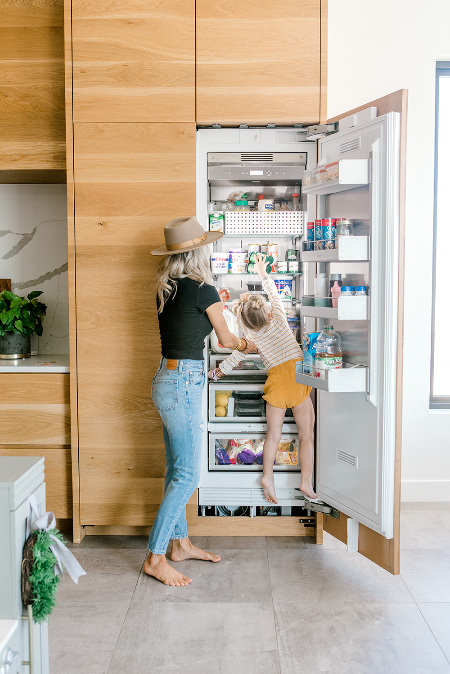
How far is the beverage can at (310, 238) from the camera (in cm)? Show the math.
Edge pixels: (310, 221), (310, 250)
Actual size ≈ 13.0 cm
Size in the image = 250 - 221 = 29 px
Focal length ≈ 520 px
Distance from the camera = focal length · actual size / size in the image = 520 · 13.0 / 29 = 233.1 cm
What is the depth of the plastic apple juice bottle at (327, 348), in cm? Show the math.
Edge pixels: (324, 326), (324, 378)
Actual size ≈ 22.1 cm
Size in the image = 378 - 326 = 52 px
Distance from the camera = focal length · actual size / size in the image = 520 · 22.1 / 52 = 221.0 cm
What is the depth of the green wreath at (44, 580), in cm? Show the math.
Edge pixels: (41, 529), (39, 623)
Actual size ≈ 21.2 cm
Size in the image = √((41 - 39)² + (623 - 529)²) = 94 px
Distance from the camera = focal length · actual size / size in the image = 520 · 21.2 / 94 = 117.3 cm
